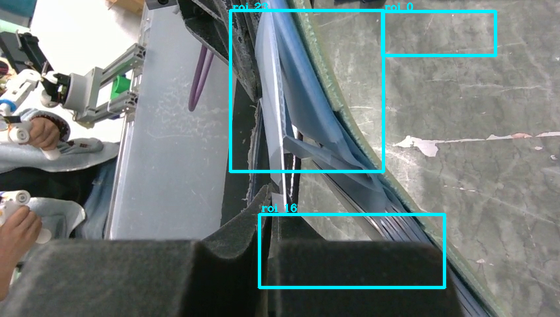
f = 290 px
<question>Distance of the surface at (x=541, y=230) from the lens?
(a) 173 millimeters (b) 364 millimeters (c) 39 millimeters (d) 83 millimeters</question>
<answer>a</answer>
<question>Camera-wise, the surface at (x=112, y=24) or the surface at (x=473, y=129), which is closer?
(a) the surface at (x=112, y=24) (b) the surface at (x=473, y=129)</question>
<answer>b</answer>
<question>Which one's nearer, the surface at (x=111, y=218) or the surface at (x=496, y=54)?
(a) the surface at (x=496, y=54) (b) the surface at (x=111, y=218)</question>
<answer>a</answer>
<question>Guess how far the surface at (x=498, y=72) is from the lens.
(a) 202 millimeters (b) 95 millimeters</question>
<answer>a</answer>
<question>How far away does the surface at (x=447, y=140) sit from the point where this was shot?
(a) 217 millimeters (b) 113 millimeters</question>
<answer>a</answer>
